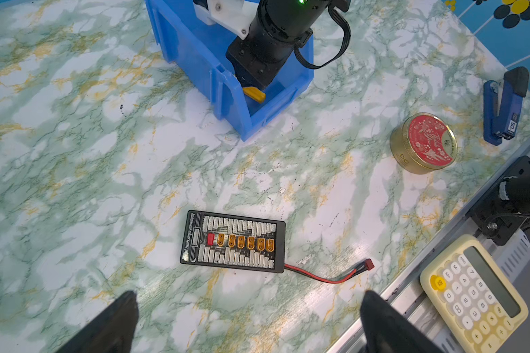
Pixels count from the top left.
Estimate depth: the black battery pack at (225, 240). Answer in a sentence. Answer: Seen from the camera, the black battery pack at (225, 240) lies at a depth of 32.3cm.
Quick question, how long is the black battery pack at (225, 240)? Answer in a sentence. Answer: In the real world, the longest dimension of the black battery pack at (225, 240) is about 14.3cm.
